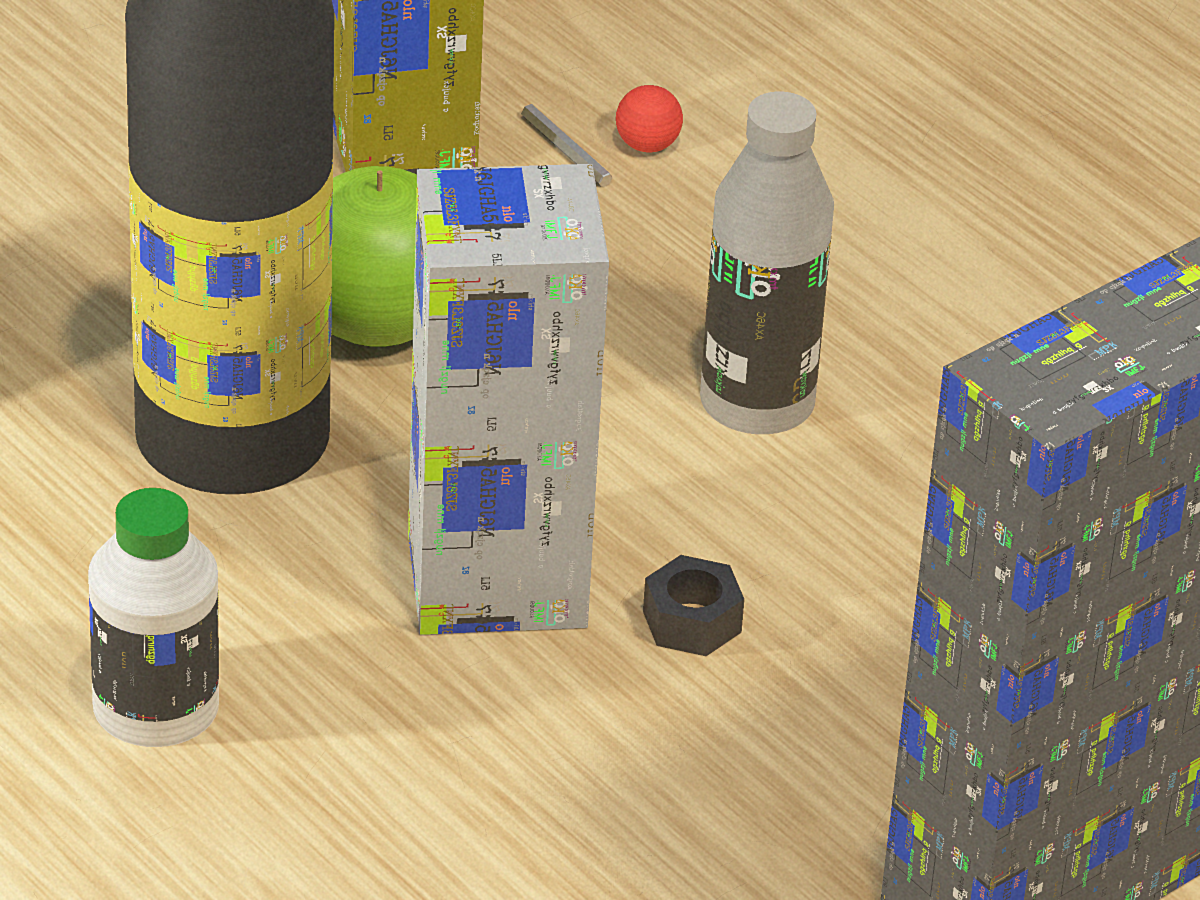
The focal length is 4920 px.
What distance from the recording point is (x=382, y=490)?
7.220 feet

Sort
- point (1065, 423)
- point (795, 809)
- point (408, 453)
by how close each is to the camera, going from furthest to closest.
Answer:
point (408, 453) → point (795, 809) → point (1065, 423)

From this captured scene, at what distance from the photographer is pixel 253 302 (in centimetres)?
212.3

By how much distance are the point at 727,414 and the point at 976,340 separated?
0.136 meters

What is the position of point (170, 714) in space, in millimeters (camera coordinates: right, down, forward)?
(-180, 111, 2061)

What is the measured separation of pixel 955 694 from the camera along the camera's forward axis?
1.897m

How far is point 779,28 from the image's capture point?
2.477m

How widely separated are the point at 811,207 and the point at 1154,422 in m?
0.379

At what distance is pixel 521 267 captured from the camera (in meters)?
2.001

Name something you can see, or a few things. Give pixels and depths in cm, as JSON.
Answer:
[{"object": "nut", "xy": [693, 589], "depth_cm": 214.8}, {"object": "bottle", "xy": [768, 274], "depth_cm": 217.9}]

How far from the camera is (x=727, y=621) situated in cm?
212.6

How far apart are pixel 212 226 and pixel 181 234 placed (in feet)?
0.053

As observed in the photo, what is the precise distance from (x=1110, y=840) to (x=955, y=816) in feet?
0.260

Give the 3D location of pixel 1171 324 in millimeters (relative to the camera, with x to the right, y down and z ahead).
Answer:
(214, -47, 1839)

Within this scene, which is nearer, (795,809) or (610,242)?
(795,809)

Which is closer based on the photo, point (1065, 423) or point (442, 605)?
point (1065, 423)

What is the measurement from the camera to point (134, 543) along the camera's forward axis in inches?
79.27

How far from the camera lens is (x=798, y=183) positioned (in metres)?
2.160
